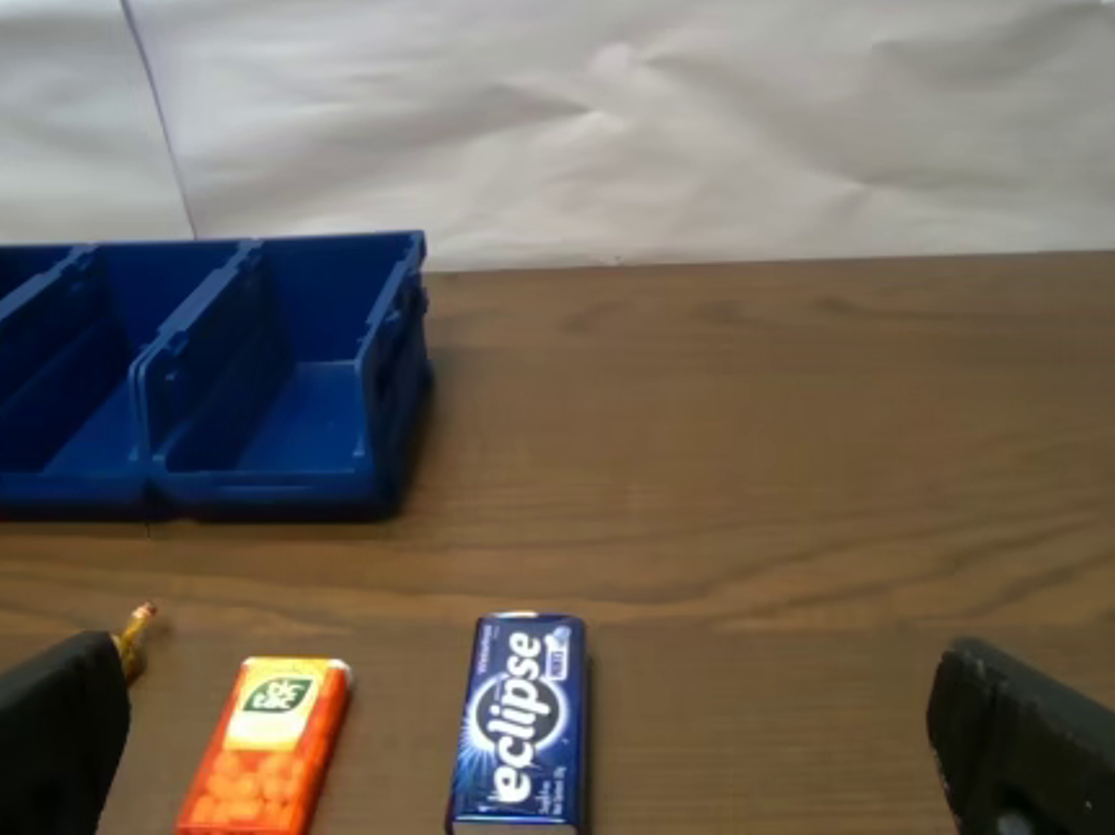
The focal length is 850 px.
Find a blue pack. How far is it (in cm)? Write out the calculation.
Position in the image: (521, 769)
Edge pixels: (461, 723), (585, 723)
Size in pixels = 585 - 461 = 124 px
True size ≈ 3.8 cm
Distance = focal length × true size / size in pixels = 850 × 3.8 / 124 = 26.0 cm
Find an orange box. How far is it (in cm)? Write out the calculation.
Position in the image: (257, 787)
Edge pixels: (214, 733), (325, 768)
Size in pixels = √((325 - 214)² + (768 - 733)²) = 116 px
True size ≈ 3.8 cm
Distance = focal length × true size / size in pixels = 850 × 3.8 / 116 = 27.8 cm
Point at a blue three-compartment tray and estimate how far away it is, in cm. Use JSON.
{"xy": [182, 378], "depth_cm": 37.8}
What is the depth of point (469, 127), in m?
0.560
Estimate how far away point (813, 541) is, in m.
0.356
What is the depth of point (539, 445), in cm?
42.9
